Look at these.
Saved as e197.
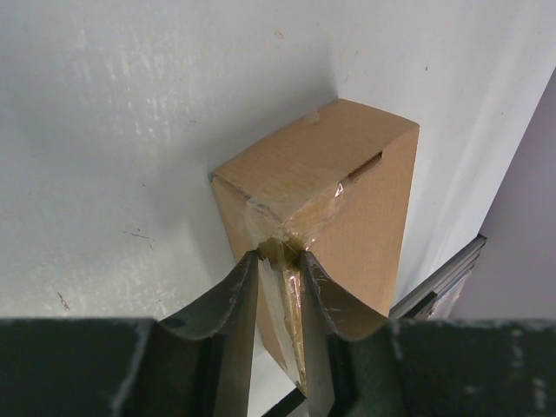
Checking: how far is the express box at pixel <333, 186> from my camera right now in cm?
Roughly 12.9 centimeters.
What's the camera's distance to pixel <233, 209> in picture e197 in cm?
Roughly 14.4 centimeters from the viewpoint.
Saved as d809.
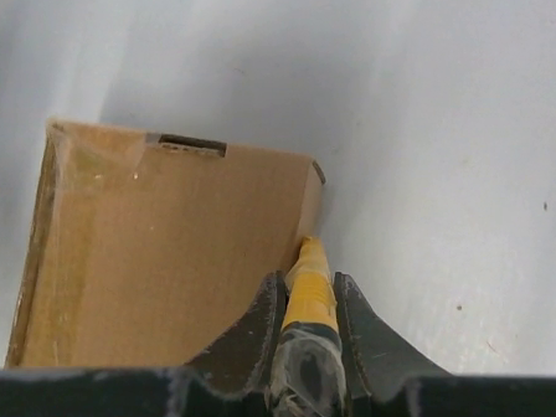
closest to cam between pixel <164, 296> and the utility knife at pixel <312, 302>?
Closer: the utility knife at pixel <312, 302>
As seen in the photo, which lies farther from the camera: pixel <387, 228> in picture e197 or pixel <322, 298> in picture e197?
I'd go with pixel <387, 228> in picture e197.
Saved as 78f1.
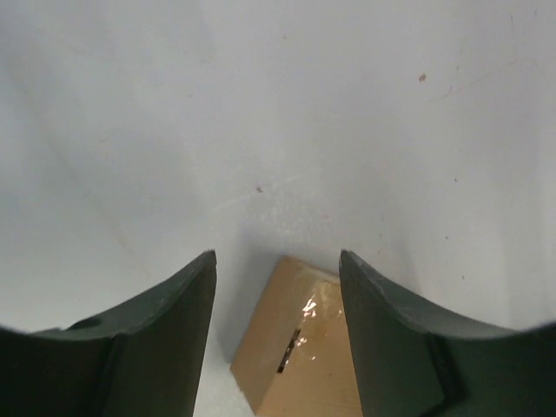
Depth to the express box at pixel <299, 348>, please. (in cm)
I'd say 20.6 centimeters.
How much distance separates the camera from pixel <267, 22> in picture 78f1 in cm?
It's 20.8 centimeters away.
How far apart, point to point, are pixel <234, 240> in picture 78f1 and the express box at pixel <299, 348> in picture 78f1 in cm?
My estimate is 8.0 centimeters.
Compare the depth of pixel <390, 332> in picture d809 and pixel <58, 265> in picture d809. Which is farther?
Farther: pixel <58, 265> in picture d809
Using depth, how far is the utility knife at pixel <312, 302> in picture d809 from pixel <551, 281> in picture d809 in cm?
Just about 14.0 centimeters.
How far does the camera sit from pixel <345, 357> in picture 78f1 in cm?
Looks like 22.0 centimeters.
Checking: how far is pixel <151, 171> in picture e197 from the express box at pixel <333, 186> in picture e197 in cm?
~7.1 centimeters
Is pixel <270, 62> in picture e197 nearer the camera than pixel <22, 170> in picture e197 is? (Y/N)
N
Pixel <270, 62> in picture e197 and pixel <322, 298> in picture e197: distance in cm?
That's roughly 10.4 centimeters.
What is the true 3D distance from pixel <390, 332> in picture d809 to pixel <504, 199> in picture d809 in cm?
Just about 13.4 centimeters.
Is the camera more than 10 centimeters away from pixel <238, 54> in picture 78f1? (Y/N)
Y
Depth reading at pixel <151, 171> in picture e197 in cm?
Its depth is about 13.1 centimeters.
